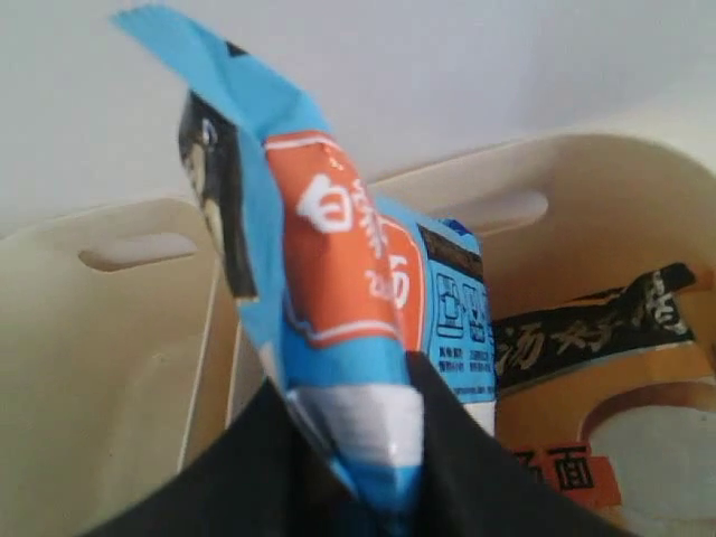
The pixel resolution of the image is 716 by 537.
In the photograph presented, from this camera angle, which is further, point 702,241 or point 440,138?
point 440,138

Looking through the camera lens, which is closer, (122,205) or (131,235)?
(122,205)

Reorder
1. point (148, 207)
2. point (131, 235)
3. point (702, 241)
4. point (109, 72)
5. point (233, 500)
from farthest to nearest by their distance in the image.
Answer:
point (131, 235) > point (148, 207) > point (109, 72) > point (702, 241) > point (233, 500)

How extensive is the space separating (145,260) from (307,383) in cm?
28.7

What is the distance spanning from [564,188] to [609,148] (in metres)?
0.028

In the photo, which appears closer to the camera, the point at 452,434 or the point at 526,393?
the point at 452,434

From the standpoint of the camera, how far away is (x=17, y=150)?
25.7cm

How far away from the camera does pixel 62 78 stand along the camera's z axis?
21.4 centimetres

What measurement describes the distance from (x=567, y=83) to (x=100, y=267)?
0.286m

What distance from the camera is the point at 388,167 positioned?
234 millimetres

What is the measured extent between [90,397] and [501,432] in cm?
27.0

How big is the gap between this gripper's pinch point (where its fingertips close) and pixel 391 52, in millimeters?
115

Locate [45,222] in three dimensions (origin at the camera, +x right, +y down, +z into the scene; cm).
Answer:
(-17.1, -1.3, 30.5)

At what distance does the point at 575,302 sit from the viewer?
234mm

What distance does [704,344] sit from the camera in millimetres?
192

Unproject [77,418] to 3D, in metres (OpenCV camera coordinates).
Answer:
(-0.176, 0.110, 0.351)

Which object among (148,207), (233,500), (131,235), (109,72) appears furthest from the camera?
(131,235)

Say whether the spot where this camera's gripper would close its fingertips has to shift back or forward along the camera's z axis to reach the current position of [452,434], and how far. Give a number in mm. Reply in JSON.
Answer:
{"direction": "back", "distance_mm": 42}

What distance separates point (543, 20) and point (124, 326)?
31.8 cm

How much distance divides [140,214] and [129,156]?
0.046 meters

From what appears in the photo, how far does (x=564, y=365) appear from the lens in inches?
8.57

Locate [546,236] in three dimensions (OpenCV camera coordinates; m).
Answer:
(0.087, -0.004, 0.252)

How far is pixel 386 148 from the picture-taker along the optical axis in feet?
0.737

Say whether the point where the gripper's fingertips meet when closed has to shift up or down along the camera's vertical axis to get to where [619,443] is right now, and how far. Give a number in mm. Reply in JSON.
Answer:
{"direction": "down", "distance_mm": 38}

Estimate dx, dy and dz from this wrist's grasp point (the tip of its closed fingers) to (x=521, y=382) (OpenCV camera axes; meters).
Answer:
(0.069, 0.025, 0.108)

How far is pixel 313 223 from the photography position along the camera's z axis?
0.261 ft

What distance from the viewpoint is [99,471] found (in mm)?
354
